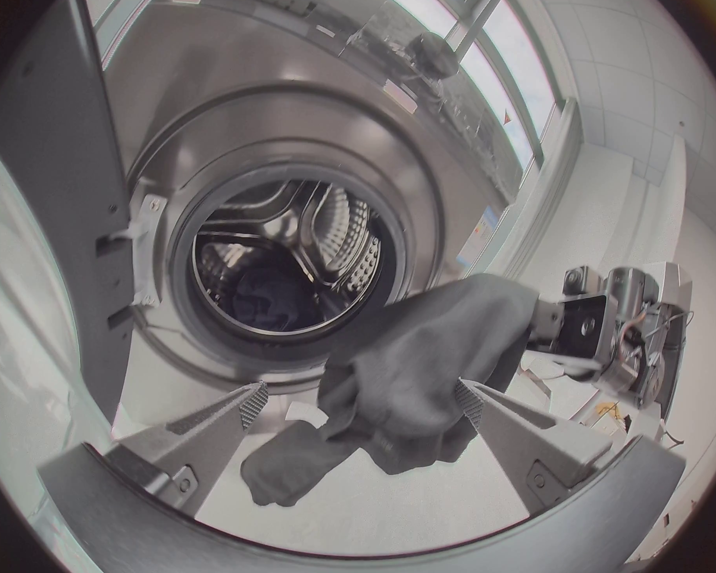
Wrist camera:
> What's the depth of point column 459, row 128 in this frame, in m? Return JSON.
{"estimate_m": 0.194}
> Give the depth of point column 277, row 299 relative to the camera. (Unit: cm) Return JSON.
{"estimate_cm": 42.6}
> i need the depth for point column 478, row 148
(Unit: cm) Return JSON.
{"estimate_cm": 21.9}
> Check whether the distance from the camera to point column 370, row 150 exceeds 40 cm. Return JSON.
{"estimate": false}
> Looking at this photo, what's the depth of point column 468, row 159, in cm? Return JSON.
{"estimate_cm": 23.0}
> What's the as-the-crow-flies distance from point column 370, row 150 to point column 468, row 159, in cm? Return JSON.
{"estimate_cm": 14.6}
